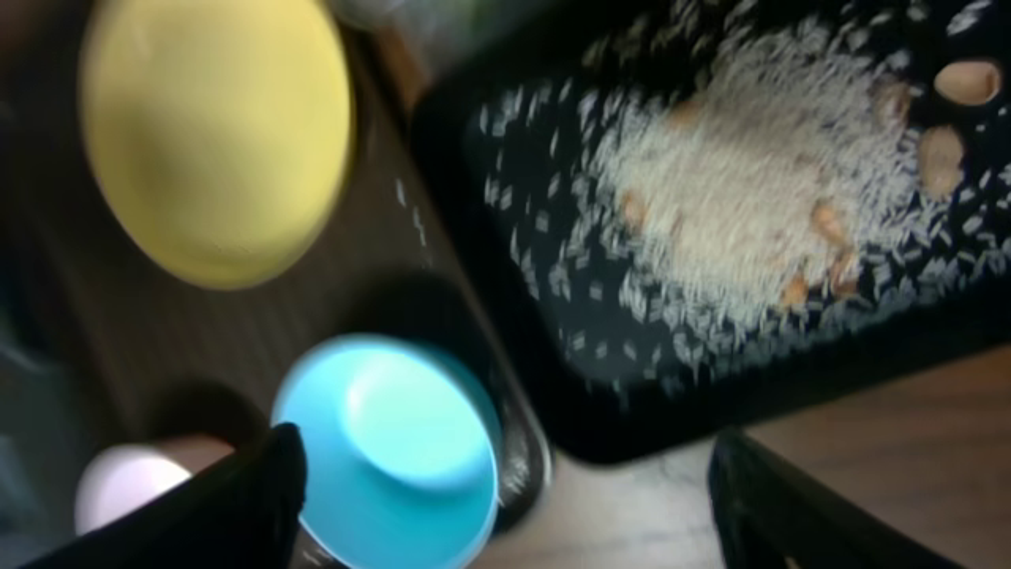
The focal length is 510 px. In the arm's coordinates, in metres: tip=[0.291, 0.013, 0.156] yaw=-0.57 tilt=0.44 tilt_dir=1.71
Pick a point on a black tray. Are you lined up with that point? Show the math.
Black tray: pixel (612, 425)
Where the gripper would land: (601, 322)
Offset right in the image ≈ 0.007 m
Offset up in the image ≈ -0.051 m
Image right, in the arm's axes = (cos(yaw), sin(yaw)) = (cos(-0.57), sin(-0.57)) = (0.842, -0.540)
Image up, in the arm's axes = (-sin(yaw), cos(yaw)) = (0.540, 0.842)
Move = offset right × image right + offset up × image up = 0.007 × (0.842, -0.540) + (-0.051) × (0.540, 0.842) = (-0.022, -0.047) m
New position = tip + move = (0.291, 0.013) + (-0.022, -0.047) = (0.269, -0.034) m
Length of the move = √((-0.022)² + (-0.047)²) = 0.052 m
Lined up (within 0.02 m)? 0.052 ≥ 0.02, so no
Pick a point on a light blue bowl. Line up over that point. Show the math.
Light blue bowl: pixel (384, 402)
Where the gripper would land: (601, 322)
Offset right in the image ≈ -0.119 m
Offset up in the image ≈ -0.051 m
Image right, in the arm's axes = (cos(yaw), sin(yaw)) = (cos(-0.57), sin(-0.57)) = (0.842, -0.540)
Image up, in the arm's axes = (-sin(yaw), cos(yaw)) = (0.540, 0.842)
Move = offset right × image right + offset up × image up = -0.119 × (0.842, -0.540) + (-0.051) × (0.540, 0.842) = (-0.128, 0.021) m
New position = tip + move = (0.291, 0.013) + (-0.128, 0.021) = (0.163, 0.034) m
Length of the move = √((-0.128)² + 0.021²) = 0.130 m
Lined up already (within 0.02 m)? 0.130 ≥ 0.02, so no
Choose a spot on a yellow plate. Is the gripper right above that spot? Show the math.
Yellow plate: pixel (215, 89)
Where the gripper would land: (601, 322)
Offset right in the image ≈ -0.224 m
Offset up in the image ≈ 0.127 m
Image right, in the arm's axes = (cos(yaw), sin(yaw)) = (cos(-0.57), sin(-0.57)) = (0.842, -0.540)
Image up, in the arm's axes = (-sin(yaw), cos(yaw)) = (0.540, 0.842)
Move = offset right × image right + offset up × image up = -0.224 × (0.842, -0.540) + 0.127 × (0.540, 0.842) = (-0.120, 0.228) m
New position = tip + move = (0.291, 0.013) + (-0.120, 0.228) = (0.171, 0.241) m
Length of the move = √((-0.120)² + 0.228²) = 0.258 m
Lined up (within 0.02 m)? 0.258 ≥ 0.02, so no
